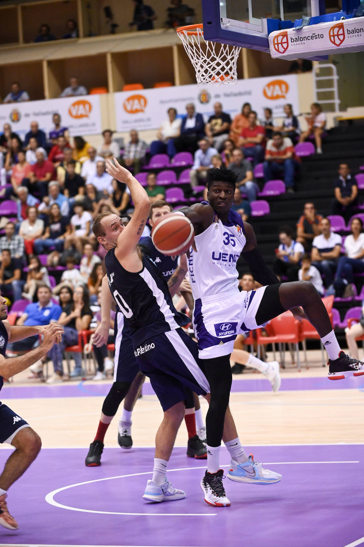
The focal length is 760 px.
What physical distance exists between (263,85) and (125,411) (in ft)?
40.7

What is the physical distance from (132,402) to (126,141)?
13.6m

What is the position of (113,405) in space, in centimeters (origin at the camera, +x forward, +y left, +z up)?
(638, 57, -111)

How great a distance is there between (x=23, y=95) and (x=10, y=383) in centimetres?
1171

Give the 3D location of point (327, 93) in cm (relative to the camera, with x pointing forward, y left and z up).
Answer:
(1719, -330, 407)

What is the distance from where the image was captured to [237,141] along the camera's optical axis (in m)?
16.8

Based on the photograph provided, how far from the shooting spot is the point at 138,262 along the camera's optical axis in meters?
4.98

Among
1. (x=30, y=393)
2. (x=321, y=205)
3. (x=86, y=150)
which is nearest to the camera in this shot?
(x=30, y=393)

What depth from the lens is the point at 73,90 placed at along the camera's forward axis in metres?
21.1

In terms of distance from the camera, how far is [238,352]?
10008mm

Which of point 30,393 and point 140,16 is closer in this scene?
point 30,393

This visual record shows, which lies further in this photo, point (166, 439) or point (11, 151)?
point (11, 151)

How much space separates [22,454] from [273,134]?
1255 centimetres

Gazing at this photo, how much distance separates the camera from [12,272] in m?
15.9

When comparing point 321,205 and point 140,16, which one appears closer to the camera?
point 321,205

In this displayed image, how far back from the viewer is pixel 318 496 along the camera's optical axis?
15.8 ft

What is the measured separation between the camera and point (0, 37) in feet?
80.9

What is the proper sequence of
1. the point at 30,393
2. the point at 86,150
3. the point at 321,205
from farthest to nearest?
the point at 86,150 > the point at 321,205 > the point at 30,393

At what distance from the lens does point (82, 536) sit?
4.22 metres

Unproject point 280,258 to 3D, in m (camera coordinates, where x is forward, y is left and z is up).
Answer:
(13.73, -1.79, 0.28)

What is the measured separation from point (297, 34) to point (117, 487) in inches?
148

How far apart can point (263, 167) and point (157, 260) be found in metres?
10.2

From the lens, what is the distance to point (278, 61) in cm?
2072
